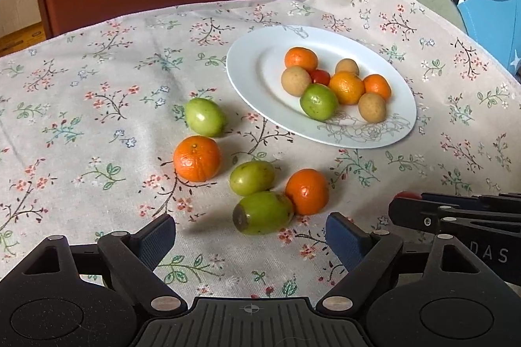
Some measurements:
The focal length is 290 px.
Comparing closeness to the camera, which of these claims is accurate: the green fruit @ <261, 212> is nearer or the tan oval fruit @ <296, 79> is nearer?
the green fruit is nearer
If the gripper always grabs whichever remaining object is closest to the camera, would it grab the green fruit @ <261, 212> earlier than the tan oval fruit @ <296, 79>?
yes
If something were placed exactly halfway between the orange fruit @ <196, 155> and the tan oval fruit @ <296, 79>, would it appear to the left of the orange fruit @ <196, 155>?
no
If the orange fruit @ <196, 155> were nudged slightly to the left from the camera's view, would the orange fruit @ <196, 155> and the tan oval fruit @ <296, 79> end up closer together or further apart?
further apart
